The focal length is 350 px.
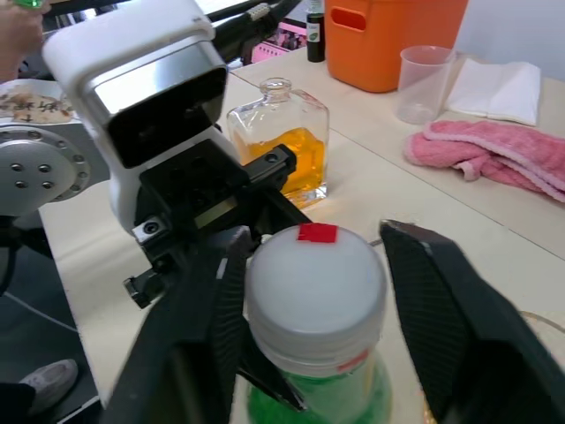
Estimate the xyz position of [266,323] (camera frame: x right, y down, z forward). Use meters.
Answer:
(-0.004, 0.028, 0.084)

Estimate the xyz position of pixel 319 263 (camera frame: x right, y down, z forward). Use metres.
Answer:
(0.010, 0.015, 0.093)

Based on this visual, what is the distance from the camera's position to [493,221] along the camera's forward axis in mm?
366

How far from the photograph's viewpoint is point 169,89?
96mm

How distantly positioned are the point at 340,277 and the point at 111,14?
0.09 meters

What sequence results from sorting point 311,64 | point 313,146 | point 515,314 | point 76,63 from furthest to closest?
point 311,64 > point 313,146 > point 76,63 > point 515,314

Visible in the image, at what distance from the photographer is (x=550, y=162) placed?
0.38 meters

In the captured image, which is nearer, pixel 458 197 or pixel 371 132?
pixel 458 197

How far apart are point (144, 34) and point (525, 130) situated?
1.490 ft

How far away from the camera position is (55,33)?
0.302ft

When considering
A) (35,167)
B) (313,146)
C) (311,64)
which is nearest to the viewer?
(35,167)

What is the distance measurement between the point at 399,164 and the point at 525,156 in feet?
0.45

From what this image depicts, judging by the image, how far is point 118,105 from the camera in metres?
0.09

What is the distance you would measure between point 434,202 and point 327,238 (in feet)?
1.09

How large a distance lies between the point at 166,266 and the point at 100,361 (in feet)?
0.64

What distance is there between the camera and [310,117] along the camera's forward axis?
0.33 m

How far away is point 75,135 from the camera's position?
0.600 ft

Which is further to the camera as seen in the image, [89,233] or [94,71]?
[89,233]

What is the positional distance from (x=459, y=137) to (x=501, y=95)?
0.707ft

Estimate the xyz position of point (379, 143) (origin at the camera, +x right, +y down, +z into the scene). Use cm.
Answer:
(13.4, -9.1, 48.6)

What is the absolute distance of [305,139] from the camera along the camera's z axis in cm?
33.8

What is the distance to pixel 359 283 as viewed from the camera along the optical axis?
0.09m
